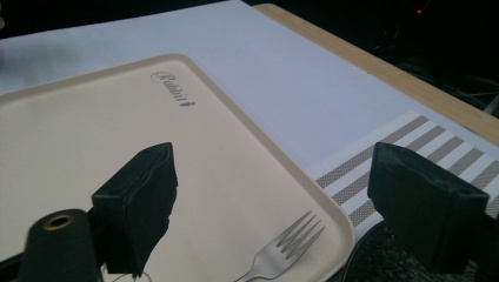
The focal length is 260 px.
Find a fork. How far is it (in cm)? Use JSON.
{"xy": [281, 253], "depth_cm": 20.8}
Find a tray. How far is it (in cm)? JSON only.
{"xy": [80, 121], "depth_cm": 30.5}
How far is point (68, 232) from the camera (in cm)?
5.6
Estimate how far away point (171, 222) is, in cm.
22.3
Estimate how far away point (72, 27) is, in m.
0.490
